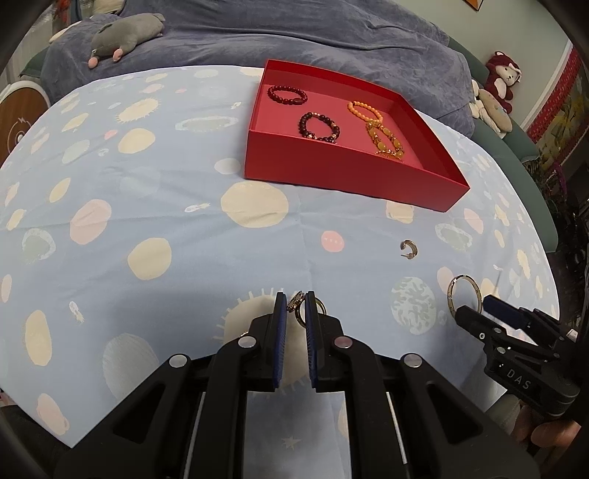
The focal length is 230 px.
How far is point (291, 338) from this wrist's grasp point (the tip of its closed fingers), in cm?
2.7

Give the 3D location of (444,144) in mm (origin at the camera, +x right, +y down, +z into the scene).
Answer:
(310, -198, 366)

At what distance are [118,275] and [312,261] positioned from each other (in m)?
0.142

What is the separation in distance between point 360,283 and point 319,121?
0.722ft

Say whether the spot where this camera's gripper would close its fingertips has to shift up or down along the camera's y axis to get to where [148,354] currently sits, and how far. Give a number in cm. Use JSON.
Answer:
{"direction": "down", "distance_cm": 3.5}

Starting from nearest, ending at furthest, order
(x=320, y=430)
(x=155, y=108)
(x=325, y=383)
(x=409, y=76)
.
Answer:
(x=325, y=383) < (x=320, y=430) < (x=155, y=108) < (x=409, y=76)

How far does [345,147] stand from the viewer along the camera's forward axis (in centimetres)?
16.1

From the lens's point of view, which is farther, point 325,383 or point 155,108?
point 155,108

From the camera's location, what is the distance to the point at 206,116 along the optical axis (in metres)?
0.230

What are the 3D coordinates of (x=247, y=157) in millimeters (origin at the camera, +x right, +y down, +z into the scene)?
(-37, -64, 166)

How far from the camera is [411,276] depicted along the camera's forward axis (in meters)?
0.176

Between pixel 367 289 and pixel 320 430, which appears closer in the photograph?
pixel 320 430

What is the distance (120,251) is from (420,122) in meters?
0.394

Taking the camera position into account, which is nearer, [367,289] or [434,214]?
[367,289]

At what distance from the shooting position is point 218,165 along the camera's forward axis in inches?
7.51

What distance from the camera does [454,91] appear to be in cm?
83.4

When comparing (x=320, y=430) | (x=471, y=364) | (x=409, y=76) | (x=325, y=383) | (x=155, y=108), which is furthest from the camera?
(x=409, y=76)

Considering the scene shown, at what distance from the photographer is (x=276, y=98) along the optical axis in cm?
27.4

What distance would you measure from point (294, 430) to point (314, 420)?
0.54 inches

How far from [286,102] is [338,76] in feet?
0.372

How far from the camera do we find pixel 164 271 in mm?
133

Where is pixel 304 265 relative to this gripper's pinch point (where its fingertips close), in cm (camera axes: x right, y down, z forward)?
(0.7, -1.6, 2.9)

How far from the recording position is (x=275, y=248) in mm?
161

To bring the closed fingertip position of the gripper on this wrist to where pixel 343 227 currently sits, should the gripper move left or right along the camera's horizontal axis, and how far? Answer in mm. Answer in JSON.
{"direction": "right", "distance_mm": 40}

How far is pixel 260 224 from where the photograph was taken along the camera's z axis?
0.553 feet

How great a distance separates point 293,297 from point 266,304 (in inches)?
0.74

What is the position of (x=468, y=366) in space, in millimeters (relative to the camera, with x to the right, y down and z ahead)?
(161, 118, 139)
